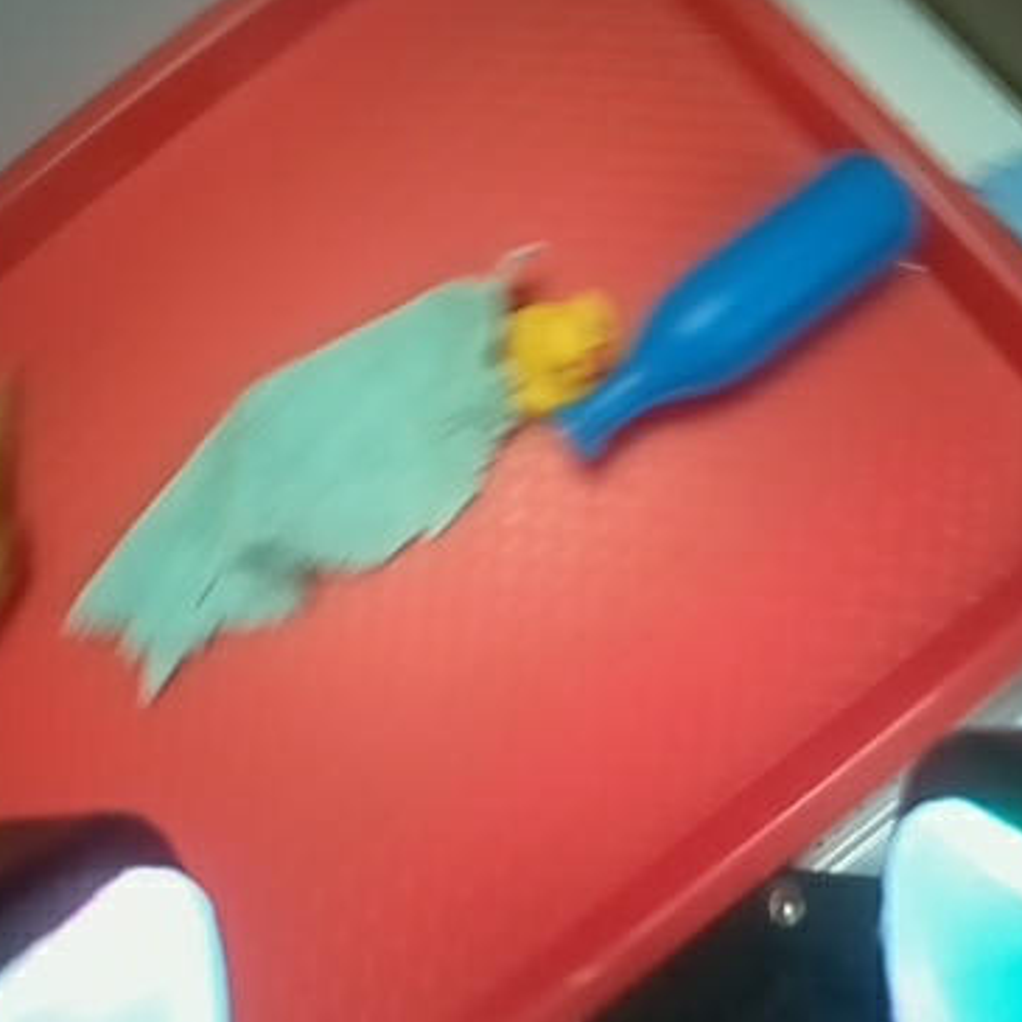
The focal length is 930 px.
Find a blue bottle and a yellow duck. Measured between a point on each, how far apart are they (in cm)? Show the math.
Blue bottle: at (841, 228), depth: about 24.6 cm
Yellow duck: at (561, 340), depth: about 25.4 cm
Gap across the image: about 8.1 cm
Depth gap = 25.4 - 24.6 = 0.8 cm
Straight-line distance = sqrt(gap across the image^2 + depth gap^2) = sqrt(8.1^2 + 0.8^2) = 8.1 cm
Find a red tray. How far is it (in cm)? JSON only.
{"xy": [455, 796], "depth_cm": 25.6}
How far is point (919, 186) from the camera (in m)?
0.254
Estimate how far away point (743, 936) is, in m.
0.230
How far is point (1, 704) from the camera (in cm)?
27.1
